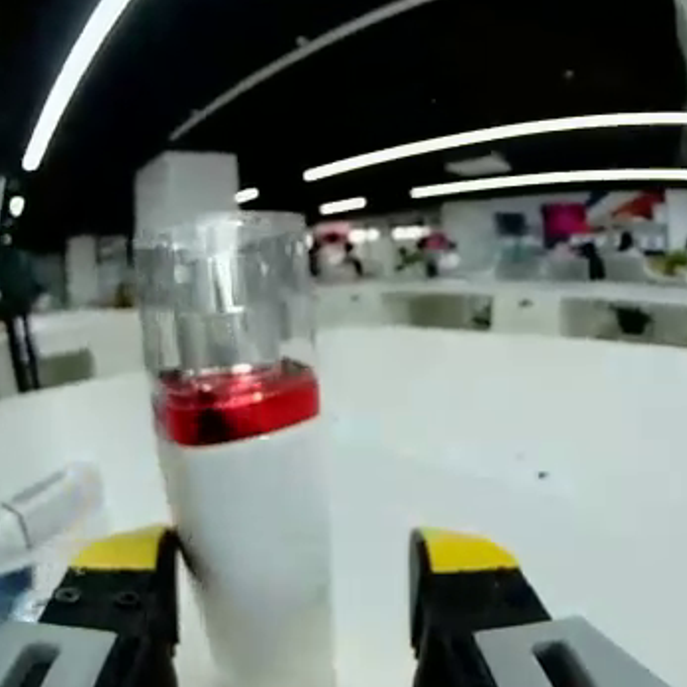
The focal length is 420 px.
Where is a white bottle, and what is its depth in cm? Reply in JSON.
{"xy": [246, 523], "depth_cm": 8.9}
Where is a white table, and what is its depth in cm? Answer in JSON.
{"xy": [618, 474], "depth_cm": 24.1}
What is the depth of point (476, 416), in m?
0.408
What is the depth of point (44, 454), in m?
0.379
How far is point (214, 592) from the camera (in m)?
0.096
